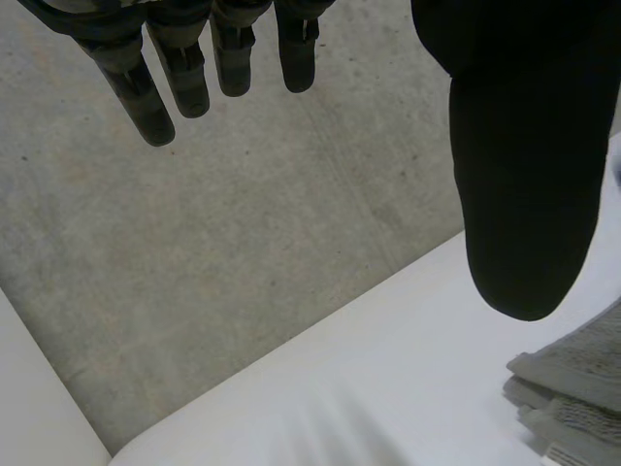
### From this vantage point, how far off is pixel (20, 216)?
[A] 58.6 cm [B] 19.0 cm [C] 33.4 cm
[A]

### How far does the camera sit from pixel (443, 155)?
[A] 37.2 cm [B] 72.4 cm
[B]

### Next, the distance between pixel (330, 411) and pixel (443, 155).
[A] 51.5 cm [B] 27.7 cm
[A]

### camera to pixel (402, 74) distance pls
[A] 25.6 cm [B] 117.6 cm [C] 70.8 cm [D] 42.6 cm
[C]

